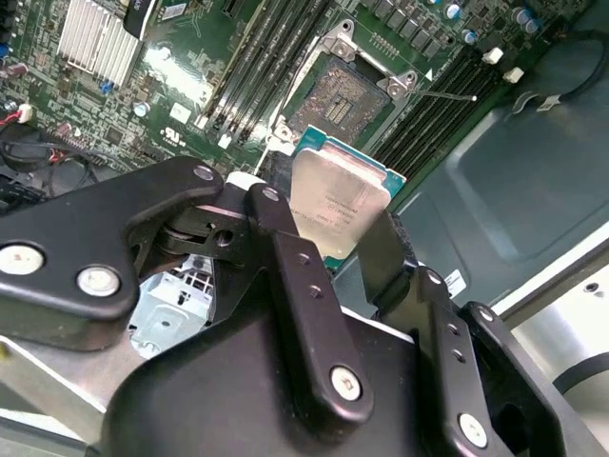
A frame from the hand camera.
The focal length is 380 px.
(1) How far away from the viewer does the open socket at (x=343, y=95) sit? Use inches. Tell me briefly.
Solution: It's roughly 10.5 inches from the lens.
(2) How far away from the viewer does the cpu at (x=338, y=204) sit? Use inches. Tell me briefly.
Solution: It's roughly 5.9 inches from the lens.
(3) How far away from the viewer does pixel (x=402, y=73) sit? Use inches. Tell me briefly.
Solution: It's roughly 10.2 inches from the lens.
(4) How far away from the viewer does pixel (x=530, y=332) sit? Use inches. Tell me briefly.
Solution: It's roughly 14.1 inches from the lens.
